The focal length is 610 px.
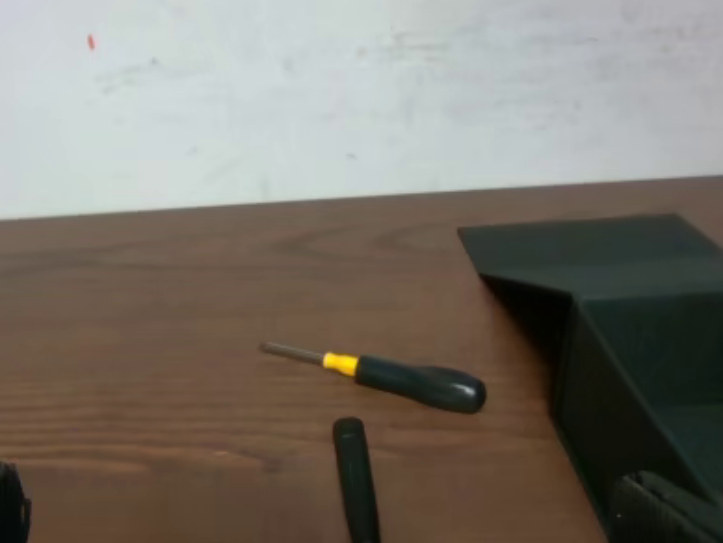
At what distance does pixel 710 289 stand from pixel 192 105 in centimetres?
45.1

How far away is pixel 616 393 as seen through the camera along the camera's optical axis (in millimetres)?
266

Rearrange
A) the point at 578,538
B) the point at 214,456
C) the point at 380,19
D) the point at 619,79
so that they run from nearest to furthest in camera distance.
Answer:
the point at 578,538 < the point at 214,456 < the point at 380,19 < the point at 619,79

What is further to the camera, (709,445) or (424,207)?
(424,207)

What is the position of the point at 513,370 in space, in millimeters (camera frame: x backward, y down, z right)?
(-380, 62, 94)

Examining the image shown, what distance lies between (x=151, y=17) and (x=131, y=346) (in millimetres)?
300

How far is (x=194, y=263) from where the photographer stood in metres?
0.51

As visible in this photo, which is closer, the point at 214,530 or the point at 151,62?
the point at 214,530

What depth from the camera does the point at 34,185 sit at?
592 millimetres

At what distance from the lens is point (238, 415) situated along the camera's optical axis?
34.9 centimetres

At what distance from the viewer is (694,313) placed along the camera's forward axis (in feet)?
1.05

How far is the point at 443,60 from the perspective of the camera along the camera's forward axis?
56.4cm

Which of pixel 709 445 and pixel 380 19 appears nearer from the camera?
pixel 709 445

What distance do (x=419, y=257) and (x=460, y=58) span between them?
197 millimetres

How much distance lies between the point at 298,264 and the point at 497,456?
0.804 feet

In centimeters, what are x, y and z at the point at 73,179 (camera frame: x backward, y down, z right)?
(-59.2, -9.3, -29.1)

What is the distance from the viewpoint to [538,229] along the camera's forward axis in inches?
21.37

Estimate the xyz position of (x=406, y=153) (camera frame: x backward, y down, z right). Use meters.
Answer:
(-0.605, -0.116, 0.043)

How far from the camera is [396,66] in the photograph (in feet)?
1.84

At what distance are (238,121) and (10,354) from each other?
29.4 cm

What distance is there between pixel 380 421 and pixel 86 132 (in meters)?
0.42

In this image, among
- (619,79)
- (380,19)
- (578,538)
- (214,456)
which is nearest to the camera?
(578,538)

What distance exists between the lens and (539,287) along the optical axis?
0.35 meters
